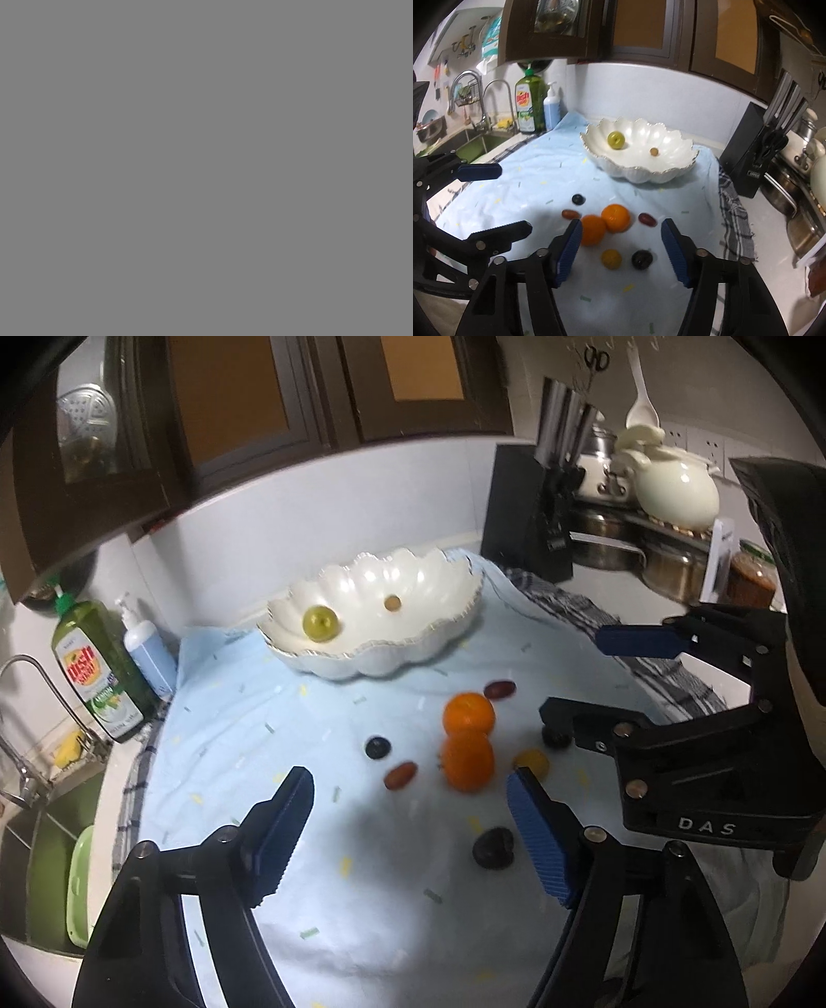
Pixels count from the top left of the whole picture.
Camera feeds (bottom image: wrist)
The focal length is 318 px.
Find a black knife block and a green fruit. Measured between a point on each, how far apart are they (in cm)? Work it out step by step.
Black knife block: at (532, 512), depth ≈ 38.6 cm
Green fruit: at (321, 622), depth ≈ 39.0 cm
Offset in the image plane ≈ 33.8 cm
Depth offset = 39.0 - 38.6 = 0.4 cm
Distance = √(offset in the image plane² + depth offset²) = √(33.8² + 0.4²) = 33.8 cm
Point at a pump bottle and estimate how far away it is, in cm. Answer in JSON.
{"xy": [150, 651], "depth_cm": 35.0}
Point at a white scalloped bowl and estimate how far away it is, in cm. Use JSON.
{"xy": [414, 657], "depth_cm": 31.1}
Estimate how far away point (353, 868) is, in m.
0.192
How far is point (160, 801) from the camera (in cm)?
25.1
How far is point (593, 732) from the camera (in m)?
0.110
